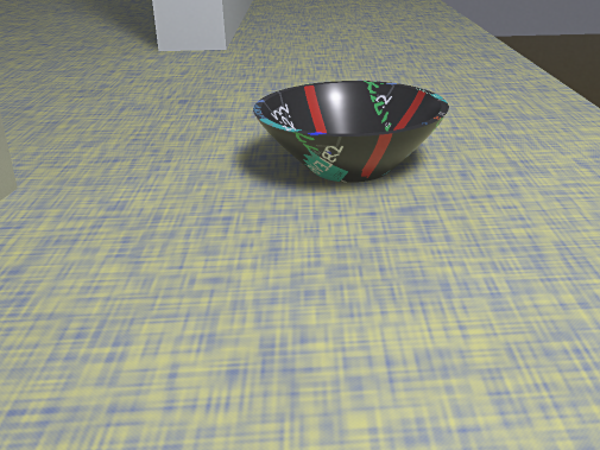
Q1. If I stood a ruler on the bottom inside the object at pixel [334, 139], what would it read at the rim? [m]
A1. 0.040 meters

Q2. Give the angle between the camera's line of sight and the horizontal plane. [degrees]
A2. 27°

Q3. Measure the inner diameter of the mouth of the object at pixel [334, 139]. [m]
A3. 0.117 meters

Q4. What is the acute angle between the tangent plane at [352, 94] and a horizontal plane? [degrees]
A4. 56°

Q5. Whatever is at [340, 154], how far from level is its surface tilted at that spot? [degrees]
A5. 51°

